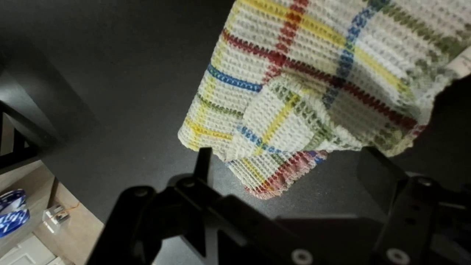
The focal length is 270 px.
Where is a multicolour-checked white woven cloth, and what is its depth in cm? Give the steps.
Pixel: (312, 66)
Edge pixels: (193, 99), (434, 99)
Size in the image = 434 − 193 = 241 px
Physical size ≈ 16.4 cm
Depth = focal length × physical size / size in the image = 270 × 16.4 / 241 = 18.4 cm
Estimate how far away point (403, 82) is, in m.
0.14
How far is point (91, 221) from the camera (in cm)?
249.4
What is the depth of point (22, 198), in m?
1.78
